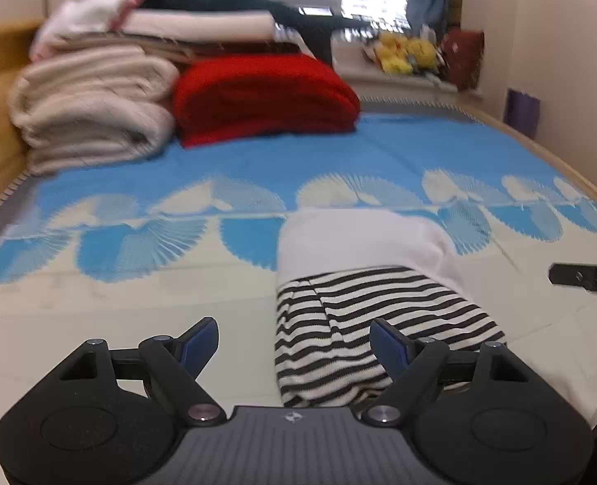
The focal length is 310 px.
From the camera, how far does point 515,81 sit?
4.041 feet

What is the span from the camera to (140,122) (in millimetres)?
733

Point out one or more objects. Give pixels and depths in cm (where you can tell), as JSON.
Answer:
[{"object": "bed cover", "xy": [98, 303], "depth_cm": 38.3}, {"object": "small folded garment", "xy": [369, 287], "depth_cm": 33.3}, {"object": "wall", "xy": [571, 77]}, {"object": "cluttered window sill", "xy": [406, 53]}]

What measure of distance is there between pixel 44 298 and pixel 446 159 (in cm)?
105.0

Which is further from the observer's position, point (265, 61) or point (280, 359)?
point (265, 61)

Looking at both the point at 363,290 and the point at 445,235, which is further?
the point at 445,235

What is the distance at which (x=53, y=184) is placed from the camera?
69.4 centimetres

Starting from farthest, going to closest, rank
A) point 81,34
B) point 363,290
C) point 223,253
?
point 81,34, point 223,253, point 363,290

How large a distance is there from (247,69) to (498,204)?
2.493ft

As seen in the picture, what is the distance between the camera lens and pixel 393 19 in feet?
5.804

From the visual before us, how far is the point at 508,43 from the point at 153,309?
2.012 metres

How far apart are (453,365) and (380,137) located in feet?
3.150

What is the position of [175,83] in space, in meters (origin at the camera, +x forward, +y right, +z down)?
(0.785, -0.373, -0.485)

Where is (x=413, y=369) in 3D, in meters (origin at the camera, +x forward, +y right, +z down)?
(0.078, 0.033, 0.036)

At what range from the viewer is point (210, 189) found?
0.645 metres

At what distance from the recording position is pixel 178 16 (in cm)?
71.9

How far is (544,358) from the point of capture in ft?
0.999

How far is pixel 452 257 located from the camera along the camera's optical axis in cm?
38.0
